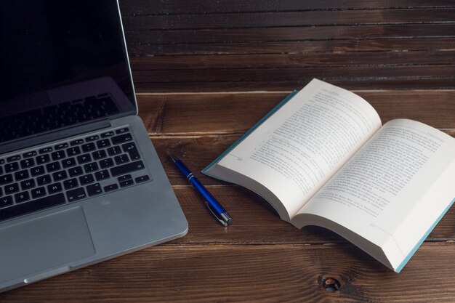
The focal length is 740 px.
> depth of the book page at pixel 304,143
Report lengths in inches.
About 36.9 in from the camera.
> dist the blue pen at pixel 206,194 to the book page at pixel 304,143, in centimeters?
13.9 cm or so.
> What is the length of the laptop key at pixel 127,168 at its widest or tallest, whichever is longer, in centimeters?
Looks like 4.2 cm.
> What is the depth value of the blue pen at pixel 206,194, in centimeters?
Somewhere near 92.1 cm.
